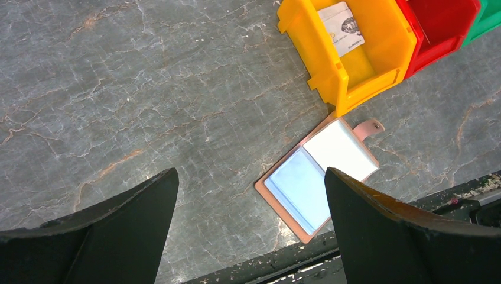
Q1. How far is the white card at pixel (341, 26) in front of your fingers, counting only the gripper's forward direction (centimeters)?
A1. Looks like 27.5 cm.

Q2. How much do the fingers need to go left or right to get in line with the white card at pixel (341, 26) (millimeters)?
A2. My estimate is 126 mm right.

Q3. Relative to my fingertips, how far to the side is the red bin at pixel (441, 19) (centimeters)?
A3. Just about 28.5 cm right.

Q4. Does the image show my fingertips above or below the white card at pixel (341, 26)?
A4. The fingertips appear below the white card at pixel (341, 26) in the image.

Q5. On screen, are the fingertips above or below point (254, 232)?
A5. In the 2D image, the fingertips are above point (254, 232).

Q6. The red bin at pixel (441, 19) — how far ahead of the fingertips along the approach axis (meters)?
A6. 0.306 m more.

